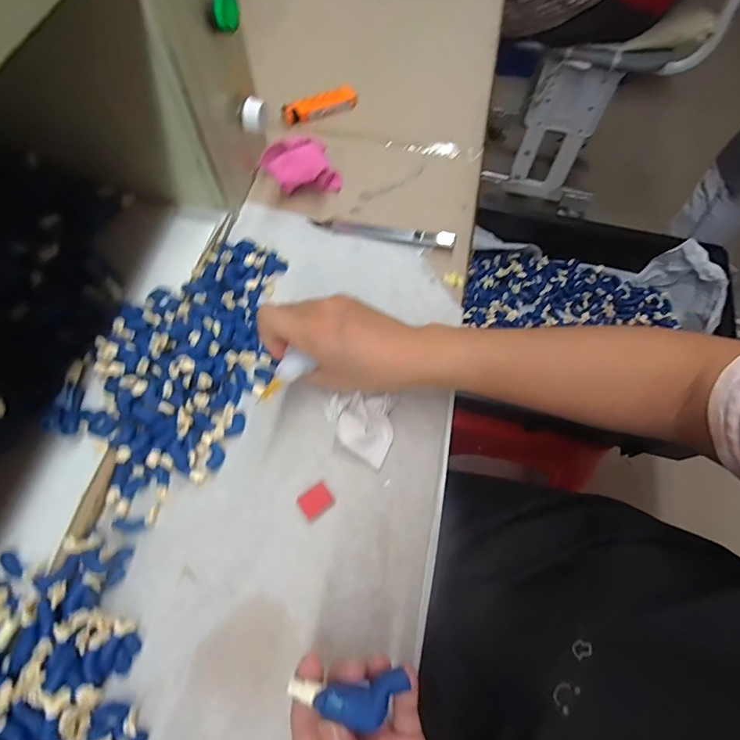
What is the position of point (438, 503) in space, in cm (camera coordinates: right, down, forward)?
(4.9, 9.6, 32.5)

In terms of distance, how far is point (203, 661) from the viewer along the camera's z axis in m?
0.284

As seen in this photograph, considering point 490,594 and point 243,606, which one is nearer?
point 243,606

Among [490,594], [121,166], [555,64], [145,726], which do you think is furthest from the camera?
[555,64]

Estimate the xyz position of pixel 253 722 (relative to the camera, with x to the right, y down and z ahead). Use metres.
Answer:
(-0.069, 0.209, 0.272)

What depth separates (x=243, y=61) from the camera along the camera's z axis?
37.8 centimetres

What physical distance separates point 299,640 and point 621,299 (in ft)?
2.081

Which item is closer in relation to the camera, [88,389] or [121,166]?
[88,389]

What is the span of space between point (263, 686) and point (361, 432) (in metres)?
0.168

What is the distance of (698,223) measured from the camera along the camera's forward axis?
3.064 ft

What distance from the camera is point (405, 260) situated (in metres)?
0.409

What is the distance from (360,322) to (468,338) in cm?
7.7

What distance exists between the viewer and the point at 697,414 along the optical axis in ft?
0.971

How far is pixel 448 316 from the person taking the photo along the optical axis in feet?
1.271

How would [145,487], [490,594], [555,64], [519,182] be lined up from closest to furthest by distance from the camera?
[145,487], [490,594], [555,64], [519,182]

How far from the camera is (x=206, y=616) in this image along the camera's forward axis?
0.293 meters

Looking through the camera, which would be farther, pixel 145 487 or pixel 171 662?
pixel 145 487

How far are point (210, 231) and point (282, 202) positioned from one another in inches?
3.04

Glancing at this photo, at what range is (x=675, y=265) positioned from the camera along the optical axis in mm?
638

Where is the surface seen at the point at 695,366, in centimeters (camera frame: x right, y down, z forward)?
(21.3, -0.2, 29.3)

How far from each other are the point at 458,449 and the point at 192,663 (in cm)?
51.4

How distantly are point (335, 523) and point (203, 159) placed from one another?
11.77 inches

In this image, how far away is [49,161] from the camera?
386mm
